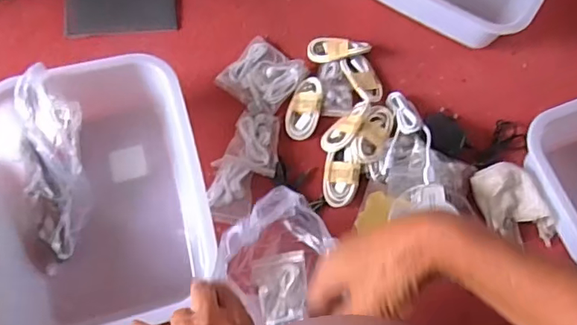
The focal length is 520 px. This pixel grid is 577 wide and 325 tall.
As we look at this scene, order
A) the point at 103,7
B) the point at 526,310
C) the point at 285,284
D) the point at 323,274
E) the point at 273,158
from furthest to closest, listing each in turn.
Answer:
the point at 103,7 → the point at 273,158 → the point at 285,284 → the point at 323,274 → the point at 526,310

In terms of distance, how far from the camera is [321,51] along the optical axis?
2.205 feet

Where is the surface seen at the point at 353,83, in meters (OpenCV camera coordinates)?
(0.081, -0.098, 0.645)

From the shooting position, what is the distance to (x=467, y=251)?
29.6cm

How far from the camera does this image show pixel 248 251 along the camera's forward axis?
53.8 cm

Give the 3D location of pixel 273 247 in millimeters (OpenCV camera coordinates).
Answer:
(-17, 92, 559)

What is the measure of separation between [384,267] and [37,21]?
1.912ft

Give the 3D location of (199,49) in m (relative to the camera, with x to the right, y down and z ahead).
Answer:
(-0.116, -0.147, 0.672)

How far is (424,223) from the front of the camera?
31.0cm

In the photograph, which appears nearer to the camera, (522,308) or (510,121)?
(522,308)

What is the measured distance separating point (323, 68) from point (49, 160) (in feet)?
1.11

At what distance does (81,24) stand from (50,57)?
5.9 centimetres

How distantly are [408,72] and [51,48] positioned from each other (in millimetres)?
462

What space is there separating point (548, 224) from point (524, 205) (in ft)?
0.12

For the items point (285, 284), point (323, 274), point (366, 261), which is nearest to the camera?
point (366, 261)

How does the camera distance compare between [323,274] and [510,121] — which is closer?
[323,274]

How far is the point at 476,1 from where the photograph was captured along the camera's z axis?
73.6cm

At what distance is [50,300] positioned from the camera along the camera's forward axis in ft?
1.74

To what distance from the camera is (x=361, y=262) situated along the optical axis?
1.088ft

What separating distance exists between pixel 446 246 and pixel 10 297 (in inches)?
16.13

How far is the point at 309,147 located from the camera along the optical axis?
620mm

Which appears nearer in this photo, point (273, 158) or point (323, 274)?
point (323, 274)

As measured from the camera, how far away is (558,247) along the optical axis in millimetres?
594
